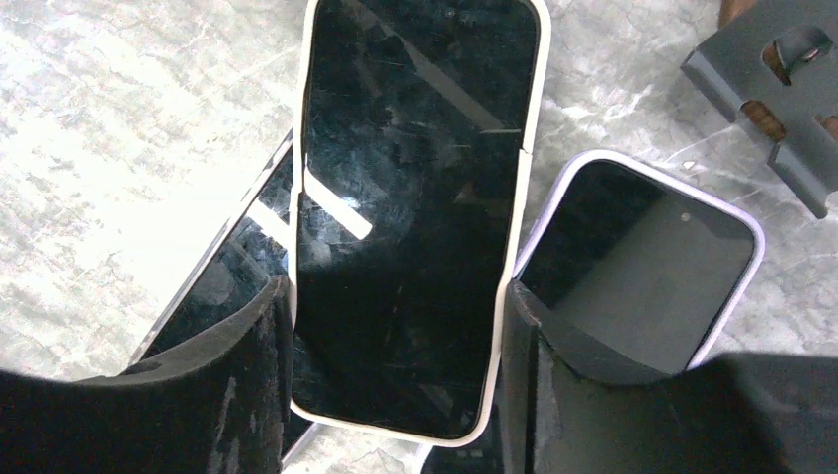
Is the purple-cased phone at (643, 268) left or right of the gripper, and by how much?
right 8.3 centimeters

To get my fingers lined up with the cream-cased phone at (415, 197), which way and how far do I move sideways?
right 0.2 centimeters

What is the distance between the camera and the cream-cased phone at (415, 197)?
about 13.6 centimeters

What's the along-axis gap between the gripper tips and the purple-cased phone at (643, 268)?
about 0.7 centimeters

